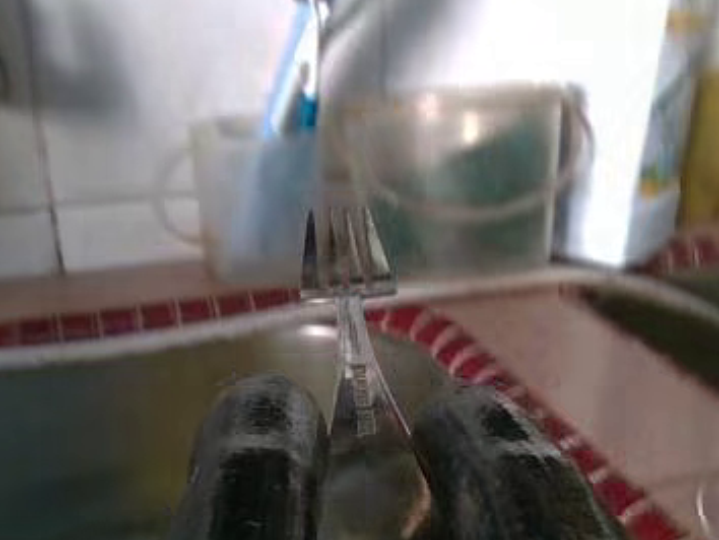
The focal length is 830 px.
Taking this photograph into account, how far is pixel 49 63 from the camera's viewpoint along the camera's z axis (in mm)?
418

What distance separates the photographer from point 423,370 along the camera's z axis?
1.249 feet

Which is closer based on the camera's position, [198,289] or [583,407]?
[583,407]

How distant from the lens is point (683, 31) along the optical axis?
1.397 ft

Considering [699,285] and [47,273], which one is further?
[699,285]

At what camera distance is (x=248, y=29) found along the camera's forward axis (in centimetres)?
44.7

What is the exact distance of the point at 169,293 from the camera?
422 millimetres

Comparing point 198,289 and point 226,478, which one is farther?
point 198,289

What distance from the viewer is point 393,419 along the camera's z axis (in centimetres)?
11.3

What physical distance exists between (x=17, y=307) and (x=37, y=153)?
0.275 ft

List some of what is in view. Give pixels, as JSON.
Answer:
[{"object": "metal fork", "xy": [346, 283]}]

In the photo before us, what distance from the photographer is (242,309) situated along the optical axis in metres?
0.410

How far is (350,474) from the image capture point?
0.102 meters

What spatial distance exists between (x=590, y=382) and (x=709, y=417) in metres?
0.046

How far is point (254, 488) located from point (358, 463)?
0.035 metres

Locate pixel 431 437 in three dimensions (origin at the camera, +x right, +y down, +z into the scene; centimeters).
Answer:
(0.8, 2.0, 9.6)

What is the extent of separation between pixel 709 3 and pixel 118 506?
39.7 centimetres

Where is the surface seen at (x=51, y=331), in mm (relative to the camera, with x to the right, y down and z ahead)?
(-147, 29, 382)
